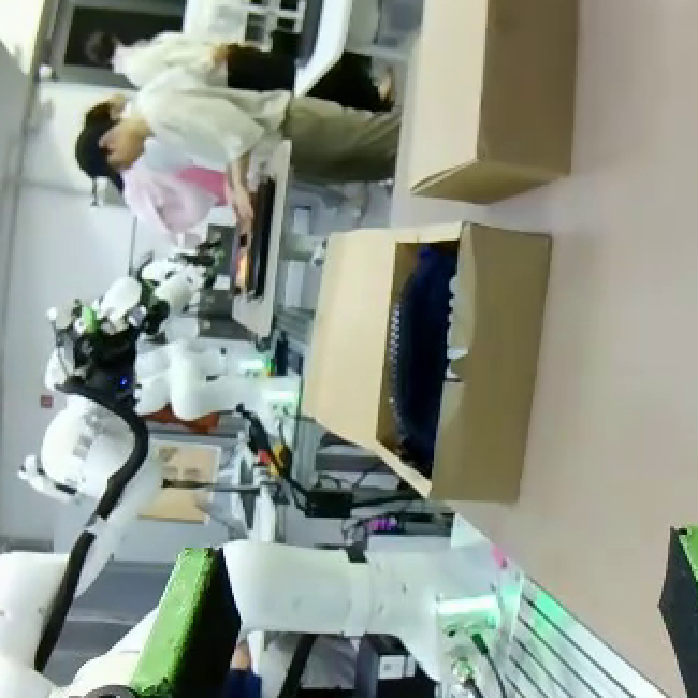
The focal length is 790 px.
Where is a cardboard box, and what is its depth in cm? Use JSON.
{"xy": [501, 265], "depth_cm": 65.8}
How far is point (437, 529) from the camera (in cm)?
270.9
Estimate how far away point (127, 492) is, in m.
1.06
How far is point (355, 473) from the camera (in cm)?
282.2
